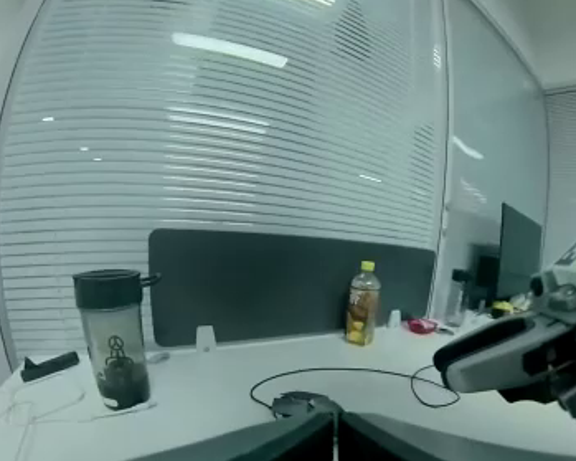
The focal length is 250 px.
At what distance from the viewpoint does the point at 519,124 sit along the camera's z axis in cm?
108.5

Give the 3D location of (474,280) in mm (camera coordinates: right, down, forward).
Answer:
(811, 187, 885)

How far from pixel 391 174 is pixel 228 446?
0.787 m

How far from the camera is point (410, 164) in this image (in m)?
0.757

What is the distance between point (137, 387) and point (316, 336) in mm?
427

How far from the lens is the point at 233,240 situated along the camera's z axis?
528 millimetres

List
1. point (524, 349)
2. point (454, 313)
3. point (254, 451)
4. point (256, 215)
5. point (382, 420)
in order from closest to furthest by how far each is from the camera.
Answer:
point (254, 451) → point (382, 420) → point (524, 349) → point (256, 215) → point (454, 313)

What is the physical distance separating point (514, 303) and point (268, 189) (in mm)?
1277

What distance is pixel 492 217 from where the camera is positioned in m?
0.950

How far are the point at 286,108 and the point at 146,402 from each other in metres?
0.671

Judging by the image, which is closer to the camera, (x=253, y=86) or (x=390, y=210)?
(x=253, y=86)

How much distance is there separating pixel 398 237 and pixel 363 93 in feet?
1.475

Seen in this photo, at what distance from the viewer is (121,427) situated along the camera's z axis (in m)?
0.247

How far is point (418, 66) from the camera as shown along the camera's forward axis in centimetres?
78.5

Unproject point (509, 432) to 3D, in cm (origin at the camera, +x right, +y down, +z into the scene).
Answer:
(32.9, 29.1, 20.2)

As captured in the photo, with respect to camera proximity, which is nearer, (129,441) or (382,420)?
(382,420)

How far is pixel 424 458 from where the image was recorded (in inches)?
1.76

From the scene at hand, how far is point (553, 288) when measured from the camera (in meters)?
0.134

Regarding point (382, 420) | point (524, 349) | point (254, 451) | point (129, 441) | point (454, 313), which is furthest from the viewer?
point (454, 313)

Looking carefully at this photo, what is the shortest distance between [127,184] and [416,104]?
2.869ft

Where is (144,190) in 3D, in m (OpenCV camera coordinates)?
(-0.297, -0.090, 0.505)

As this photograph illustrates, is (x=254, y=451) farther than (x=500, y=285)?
No

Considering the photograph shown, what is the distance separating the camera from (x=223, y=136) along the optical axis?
0.566 metres
